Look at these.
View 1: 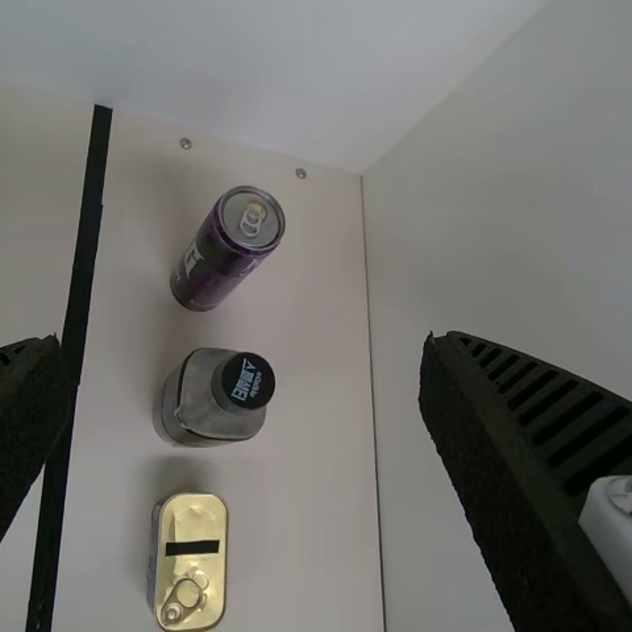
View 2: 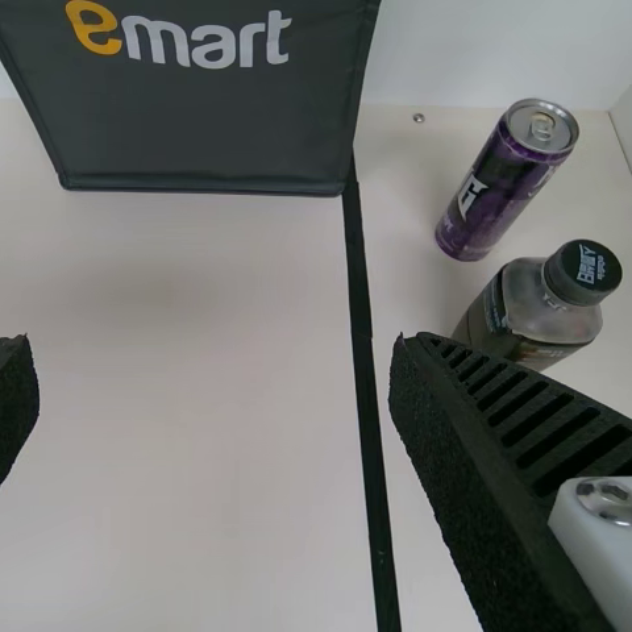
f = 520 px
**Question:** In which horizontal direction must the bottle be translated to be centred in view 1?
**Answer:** right

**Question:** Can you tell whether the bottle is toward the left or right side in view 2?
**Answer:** right

